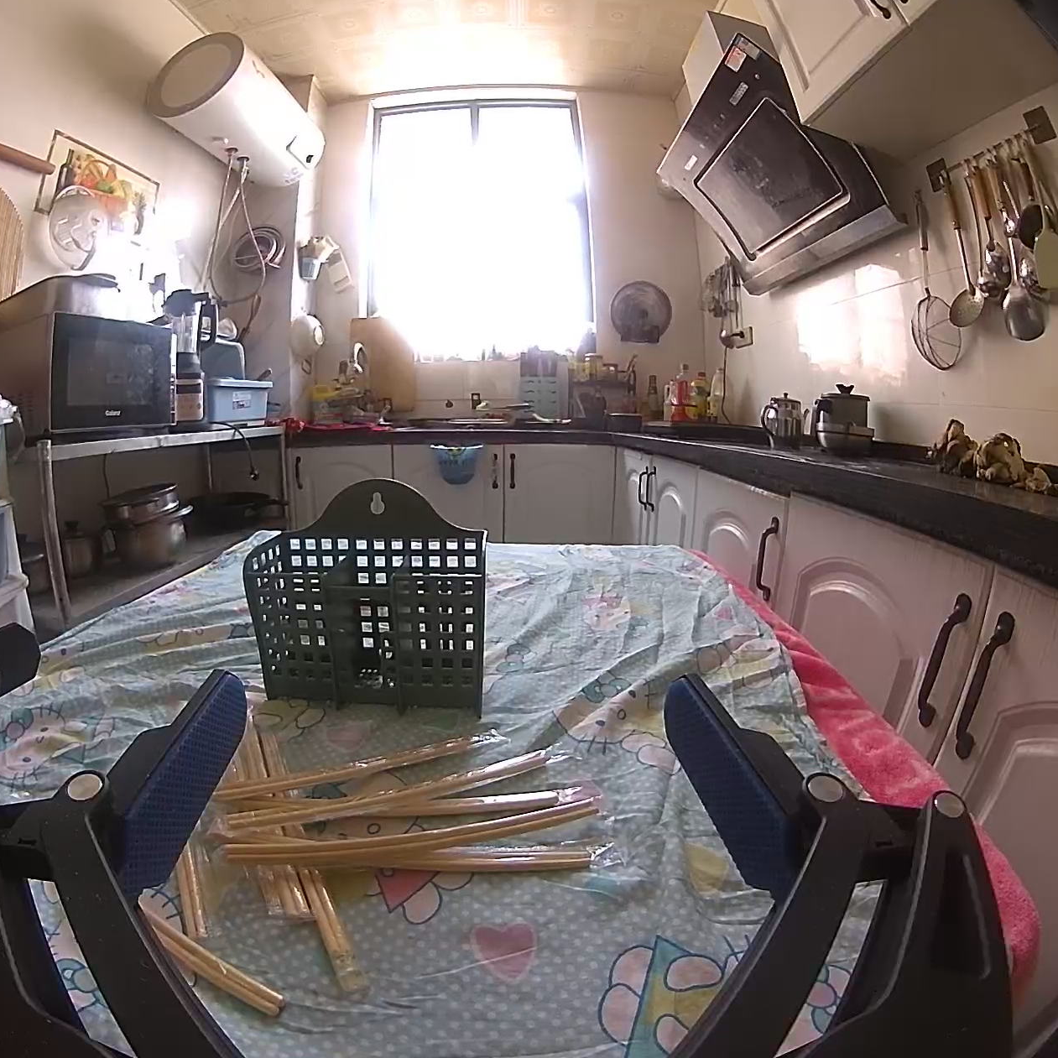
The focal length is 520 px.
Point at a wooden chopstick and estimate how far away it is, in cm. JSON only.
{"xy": [453, 747], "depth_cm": 31.8}
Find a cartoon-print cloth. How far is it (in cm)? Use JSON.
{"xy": [491, 974], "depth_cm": 15.3}
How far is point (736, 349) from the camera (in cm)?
182.3
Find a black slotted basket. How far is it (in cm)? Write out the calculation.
Position in the image: (365, 603)
Edges: (245, 587), (484, 599)
Span in the image = √((484 − 245)² + (599 − 587)²) = 239 px
Real span ≈ 16.4 cm
Depth = focal length × real span / span in the image = 520 × 16.4 / 239 = 35.7 cm
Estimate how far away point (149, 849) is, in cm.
6.0
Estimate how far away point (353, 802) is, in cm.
25.3
